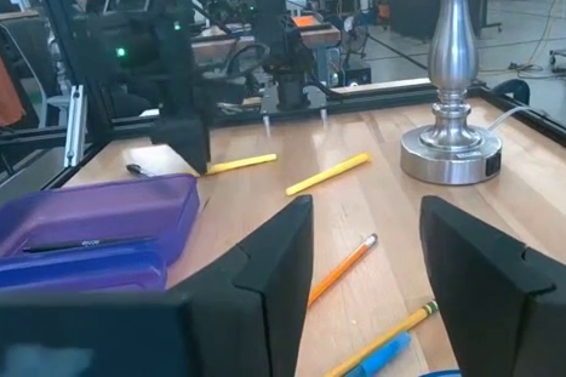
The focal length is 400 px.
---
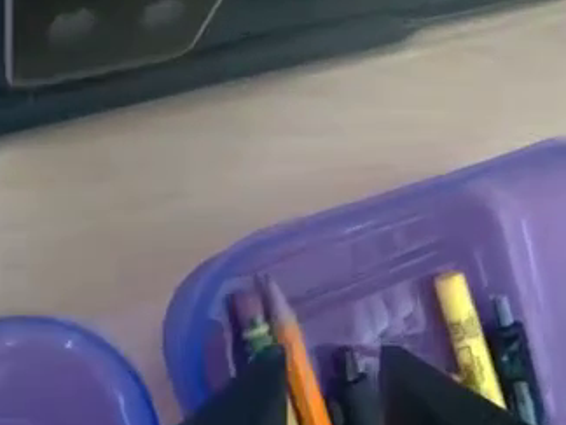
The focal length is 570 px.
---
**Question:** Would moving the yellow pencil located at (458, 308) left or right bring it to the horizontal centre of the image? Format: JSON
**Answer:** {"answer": "left"}

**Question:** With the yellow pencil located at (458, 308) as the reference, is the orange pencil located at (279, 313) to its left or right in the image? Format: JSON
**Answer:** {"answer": "left"}

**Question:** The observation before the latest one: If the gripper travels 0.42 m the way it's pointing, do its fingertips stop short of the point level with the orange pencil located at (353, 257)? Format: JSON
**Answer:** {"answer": false}

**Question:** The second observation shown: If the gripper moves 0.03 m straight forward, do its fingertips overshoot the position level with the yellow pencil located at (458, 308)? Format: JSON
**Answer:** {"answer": false}

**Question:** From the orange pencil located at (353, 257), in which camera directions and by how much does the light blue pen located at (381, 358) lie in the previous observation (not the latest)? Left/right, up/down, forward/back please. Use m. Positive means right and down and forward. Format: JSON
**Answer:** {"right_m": 0.012, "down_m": 0.041, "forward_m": -0.094}

